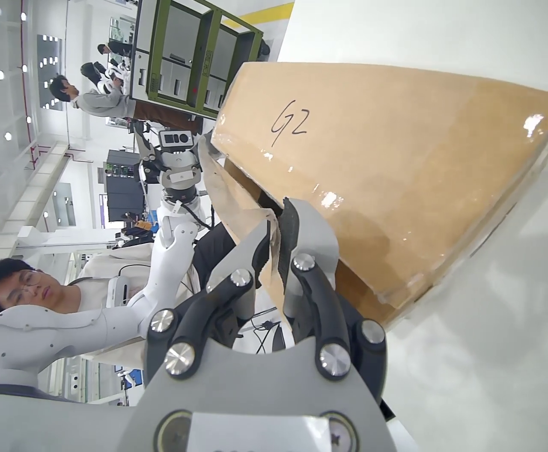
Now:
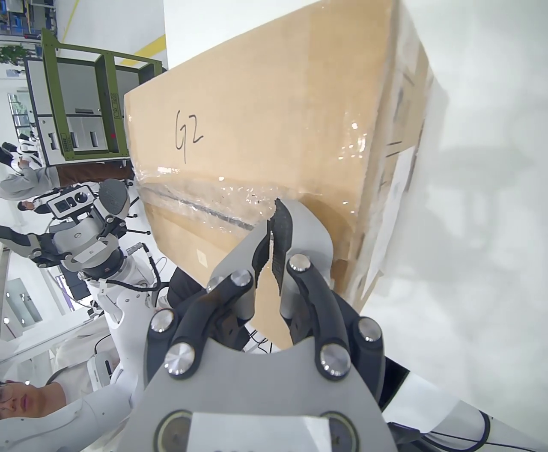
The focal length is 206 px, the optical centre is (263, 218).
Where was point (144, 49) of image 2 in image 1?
[250, 15]
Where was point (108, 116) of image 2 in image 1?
[196, 70]
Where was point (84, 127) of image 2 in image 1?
[172, 73]
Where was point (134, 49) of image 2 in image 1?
[240, 12]
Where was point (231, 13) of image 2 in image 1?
[369, 19]
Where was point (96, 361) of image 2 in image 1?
[117, 282]
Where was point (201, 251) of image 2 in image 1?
hidden
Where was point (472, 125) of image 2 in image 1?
out of view
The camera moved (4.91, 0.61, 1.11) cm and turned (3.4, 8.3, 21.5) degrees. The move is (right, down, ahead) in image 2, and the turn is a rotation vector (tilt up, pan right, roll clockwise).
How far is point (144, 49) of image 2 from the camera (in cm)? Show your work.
Same point in image 1: (250, 15)
Lens distortion: too large to triangulate
Depth: about 159.8 cm
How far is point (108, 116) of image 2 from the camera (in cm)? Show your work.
Same point in image 1: (196, 70)
Lens distortion: small
Corrected for the turn = (196, 70) rotated by (-3.4, -8.3, -21.5) degrees = (114, 118)
Disparity in x = 114 - 108 = 6 px, too small to triangulate
Depth: about 143.3 cm
